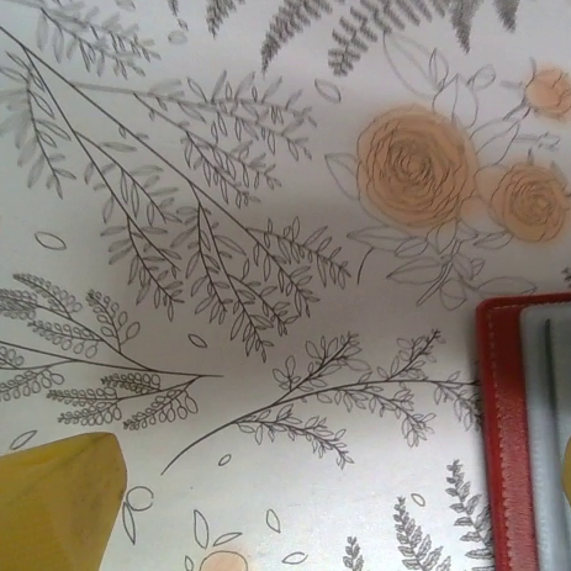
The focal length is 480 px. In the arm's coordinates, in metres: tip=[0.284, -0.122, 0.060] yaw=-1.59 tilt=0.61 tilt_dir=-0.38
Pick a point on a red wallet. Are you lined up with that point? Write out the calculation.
Red wallet: pixel (502, 379)
Where the gripper would land, going straight down: (321, 412)
Gap right in the image: about 0.056 m
Gap up in the image: about 0.008 m
Image right, in the arm's axes = (cos(yaw), sin(yaw)) = (cos(-1.59), sin(-1.59)) = (-0.019, -1.000)
Image up, in the arm's axes = (-sin(yaw), cos(yaw)) = (1.000, -0.019)
Move = gap right * image right + gap up * image up = 0.056 * (-0.019, -1.000) + 0.008 * (1.000, -0.019) = (0.007, -0.056) m
Target = tip + move = (0.284, -0.122) + (0.007, -0.056) = (0.291, -0.178) m
Distance to move = sqrt(0.007^2 + (-0.056)^2) = 0.056 m
Lined up (within 0.02 m)? 0.056 >= 0.02, so no
